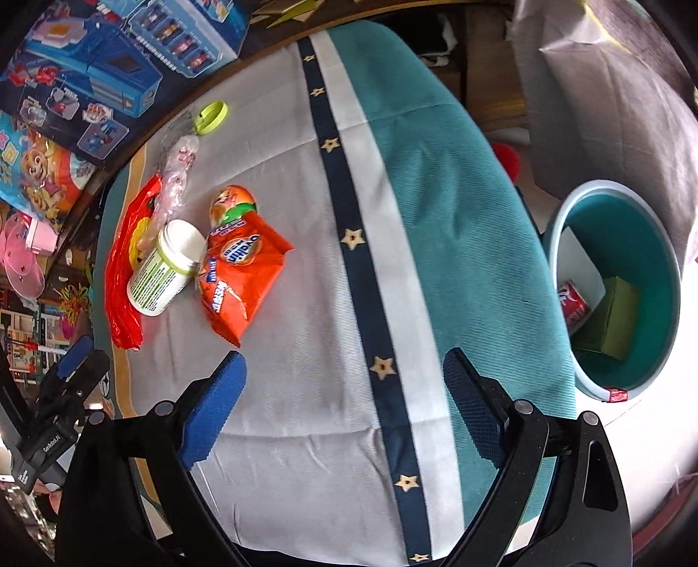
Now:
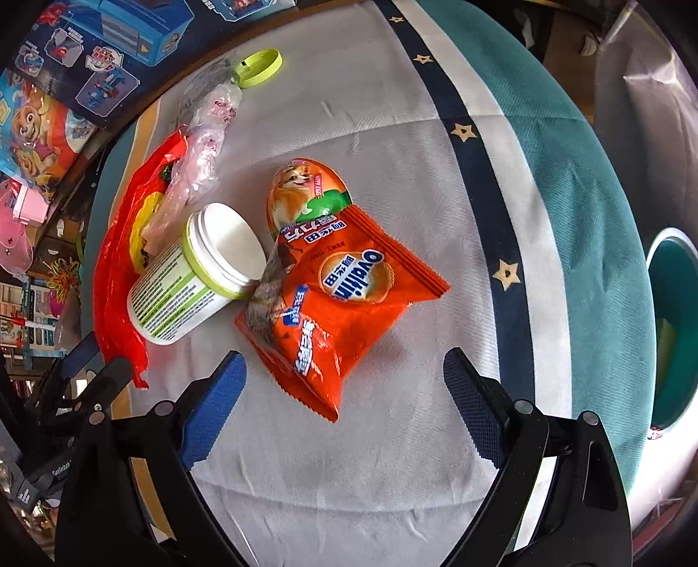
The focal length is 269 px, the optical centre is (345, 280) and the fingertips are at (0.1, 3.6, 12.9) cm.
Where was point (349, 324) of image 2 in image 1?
[246, 282]
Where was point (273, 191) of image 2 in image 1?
[210, 208]
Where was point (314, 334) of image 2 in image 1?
[226, 289]
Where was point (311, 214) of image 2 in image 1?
[228, 219]
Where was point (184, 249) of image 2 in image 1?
[157, 247]
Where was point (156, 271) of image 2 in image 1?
[143, 263]
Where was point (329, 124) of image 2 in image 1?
[248, 157]
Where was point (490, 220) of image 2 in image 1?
[342, 203]
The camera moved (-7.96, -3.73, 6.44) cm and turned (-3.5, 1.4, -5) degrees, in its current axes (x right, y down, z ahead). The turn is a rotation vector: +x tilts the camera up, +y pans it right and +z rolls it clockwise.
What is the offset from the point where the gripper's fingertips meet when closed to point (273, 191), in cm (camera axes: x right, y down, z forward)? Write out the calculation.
Match in image 1: (210, 208)
Lens distortion: too large to triangulate
Depth by eye ≈ 14.1 cm
Right of the camera ≈ -4.0 cm
Down from the camera ≈ -5.0 cm
From the fingertips = (right, down, depth) − fingertips = (-4.0, -5.0, 14.1) − (0.1, 3.6, 12.9) = (-4.1, -8.6, 1.2) cm
Would closing now pinch that exact spot? no
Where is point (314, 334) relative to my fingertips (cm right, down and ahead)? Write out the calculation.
Match in image 1: (226, 289)
Lens distortion: too large to triangulate
Depth by eye ≈ 11.4 cm
Right of the camera = (x − centre x) × depth ÷ focal length = (314 − 345) × 11.4 ÷ 269 = -1.3 cm
Down from the camera = (y − centre y) × depth ÷ focal length = (334 − 280) × 11.4 ÷ 269 = 2.3 cm
From the fingertips = (right, down, depth) − fingertips = (-1.3, 2.3, 11.4) − (0.1, 3.6, 12.9) = (-1.4, -1.3, -1.5) cm
Would closing now pinch that exact spot? maybe
